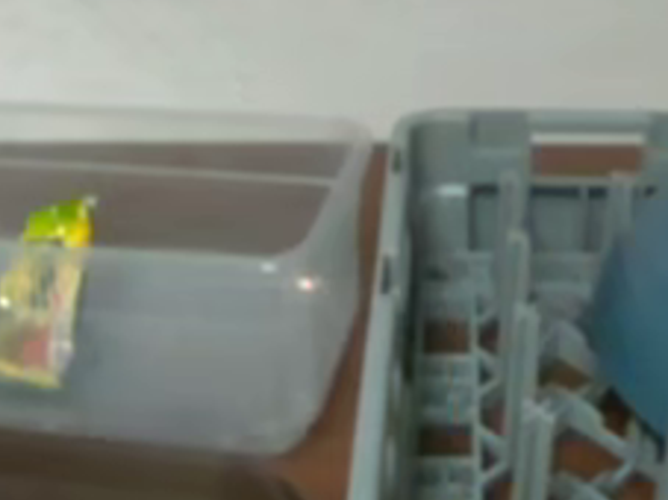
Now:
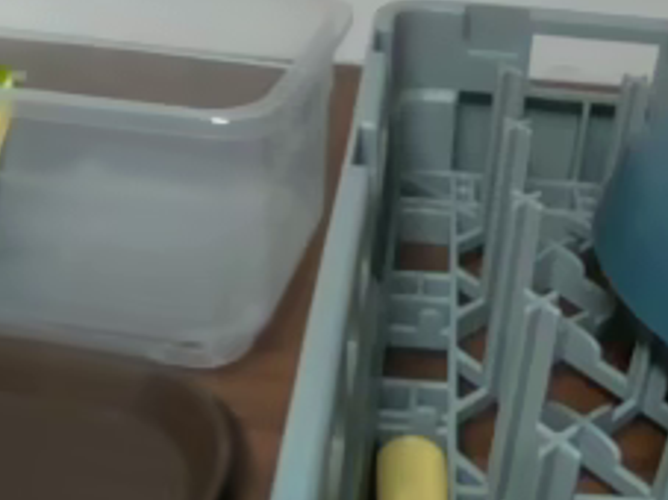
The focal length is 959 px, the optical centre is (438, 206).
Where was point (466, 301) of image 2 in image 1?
[486, 380]
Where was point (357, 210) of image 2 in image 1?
[388, 328]
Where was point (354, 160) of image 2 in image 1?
[383, 285]
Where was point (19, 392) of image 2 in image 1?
[117, 486]
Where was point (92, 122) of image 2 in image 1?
[167, 270]
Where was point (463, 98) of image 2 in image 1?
[474, 191]
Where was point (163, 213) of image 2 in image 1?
[227, 335]
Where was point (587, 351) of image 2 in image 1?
[590, 421]
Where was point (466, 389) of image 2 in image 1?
[488, 463]
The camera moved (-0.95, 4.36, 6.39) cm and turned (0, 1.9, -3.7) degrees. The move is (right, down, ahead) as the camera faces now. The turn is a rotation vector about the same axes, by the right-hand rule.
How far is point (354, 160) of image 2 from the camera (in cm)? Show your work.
Same point in image 1: (383, 285)
Lens distortion: small
Corrected for the turn = (383, 285) rotated by (0, -1.9, 3.7) degrees = (346, 280)
Shift in y = 280 - 160 = 120 px
Pixels from centre = 280 - 206 = 74 px
Depth = (focal length * move down - pixels from centre * move ahead) / shift = (959 * 4.36 - 74 * 6.39) / 120 = (4181.24 - 472.86) / 120 = 3708.38 / 120 = 30.9 cm
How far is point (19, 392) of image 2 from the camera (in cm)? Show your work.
Same point in image 1: (117, 486)
Lens distortion: small
Corrected for the turn = (117, 486) rotated by (0, -1.9, 3.7) degrees = (64, 467)
Shift in y = 467 - 392 = 75 px
Pixels from centre = 467 - 206 = 261 px
Depth = (focal length * move down - pixels from centre * move ahead) / shift = (959 * 4.36 - 261 * 6.39) / 75 = (4181.24 - 1667.79) / 75 = 2513.45 / 75 = 33.5 cm
